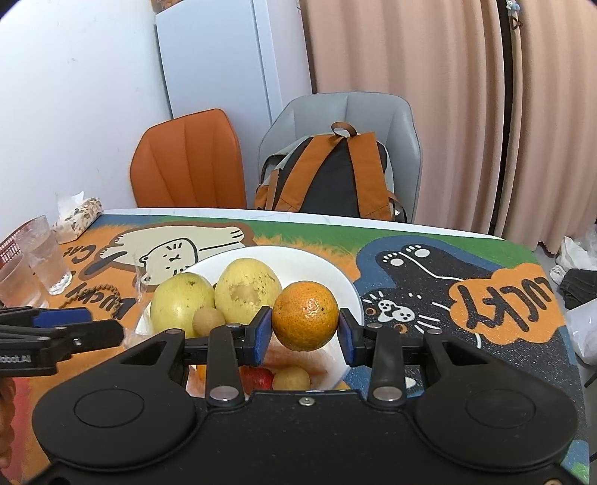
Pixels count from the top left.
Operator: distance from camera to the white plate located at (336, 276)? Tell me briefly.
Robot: The camera is 9.9 inches from the white plate located at (336, 276).
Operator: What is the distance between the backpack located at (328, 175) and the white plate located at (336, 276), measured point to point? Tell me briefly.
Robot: My estimate is 17.1 inches.
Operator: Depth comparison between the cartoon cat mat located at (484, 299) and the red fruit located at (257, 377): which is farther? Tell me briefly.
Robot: the cartoon cat mat
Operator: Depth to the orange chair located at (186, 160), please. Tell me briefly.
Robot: 39.5 inches.
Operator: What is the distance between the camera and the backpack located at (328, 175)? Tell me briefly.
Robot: Approximately 25.2 inches.
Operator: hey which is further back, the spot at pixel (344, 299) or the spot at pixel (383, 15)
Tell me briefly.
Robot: The spot at pixel (383, 15) is deeper.
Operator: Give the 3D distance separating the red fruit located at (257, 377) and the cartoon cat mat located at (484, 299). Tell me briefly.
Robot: They're about 9.4 inches apart.
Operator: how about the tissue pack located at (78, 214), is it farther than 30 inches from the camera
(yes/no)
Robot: No.
